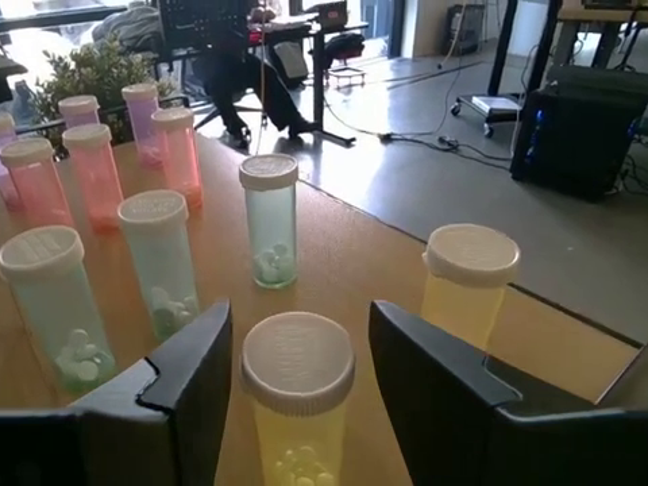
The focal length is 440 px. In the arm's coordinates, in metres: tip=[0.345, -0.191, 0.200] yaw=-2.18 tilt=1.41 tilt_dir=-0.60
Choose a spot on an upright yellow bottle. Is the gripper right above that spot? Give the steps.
Upright yellow bottle: pixel (296, 404)
Going straight down, the gripper lands at: (309, 454)
Offset right in the picture ≈ -0.004 m
Offset up in the picture ≈ -0.029 m, after correcting for the viewing angle (in raw pixels, the point is above the landing spot)
Picture right, in the arm's axes = (cos(yaw), sin(yaw)) = (cos(-2.18), sin(-2.18)) = (-0.572, -0.820)
Picture up, in the arm's axes = (-sin(yaw), cos(yaw)) = (0.820, -0.572)
Move = offset right × picture right + offset up × picture up = -0.004 × (-0.572, -0.820) + (-0.029) × (0.820, -0.572) = (-0.021, 0.020) m
Goal = tip + move = (0.345, -0.191) + (-0.021, 0.020) = (0.324, -0.171) m
Distance to move = √((-0.021)² + 0.020²) = 0.029 m
Lined up (within 0.02 m)? 0.029 ≥ 0.02, so no
